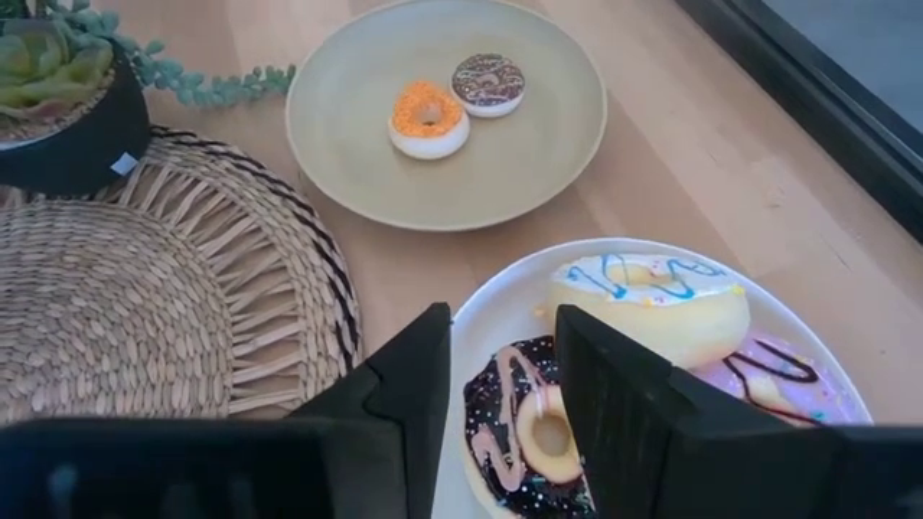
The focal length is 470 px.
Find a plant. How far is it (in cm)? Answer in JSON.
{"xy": [59, 100], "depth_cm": 22.7}
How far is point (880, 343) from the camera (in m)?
0.235
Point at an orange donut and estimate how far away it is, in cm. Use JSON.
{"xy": [430, 117], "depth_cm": 28.3}
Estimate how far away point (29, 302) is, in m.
0.252
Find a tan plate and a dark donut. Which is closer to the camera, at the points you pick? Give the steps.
Tan plate: at (534, 159), depth ≈ 28.9 cm
Dark donut: at (527, 424), depth ≈ 19.3 cm
Compare the depths: 19.3 < 28.9
Answer: dark donut
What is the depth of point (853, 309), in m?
0.244
